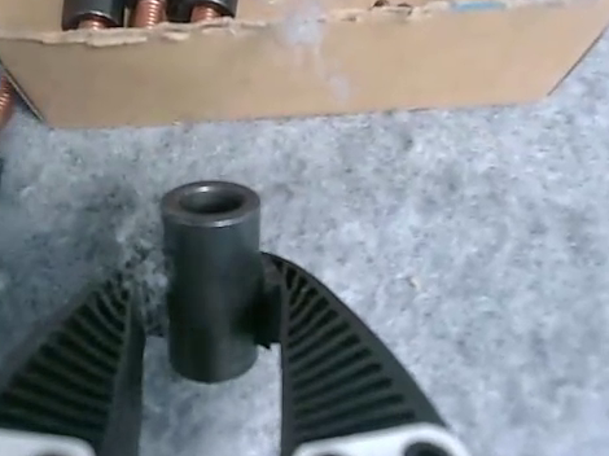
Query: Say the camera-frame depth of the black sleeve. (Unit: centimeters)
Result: around 10.5cm
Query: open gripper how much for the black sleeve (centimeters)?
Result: around 1.8cm
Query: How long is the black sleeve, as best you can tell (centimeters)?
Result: around 3.9cm
